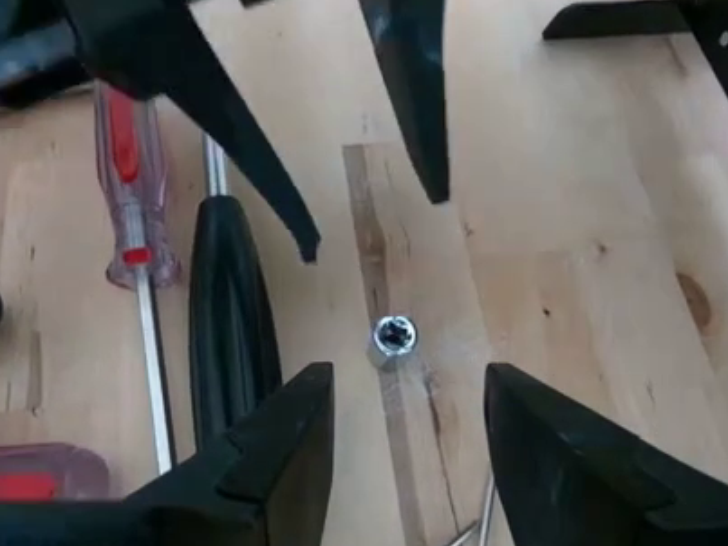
Find the distance between point x=15, y=409 and the camera. (in centimeters)
=> 19.2
Estimate the camera's range to point x=690, y=51. (in centimeters)
=> 29.9
From this vantage point, how far off is point x=55, y=44 in centimeters?
=> 15.3
For this image, is the camera closer to point x=450, y=24 or not, when compared with point x=116, y=523? True or false?
=> false
In this picture, how far from the camera is point x=537, y=248 in centimeters?
=> 24.1
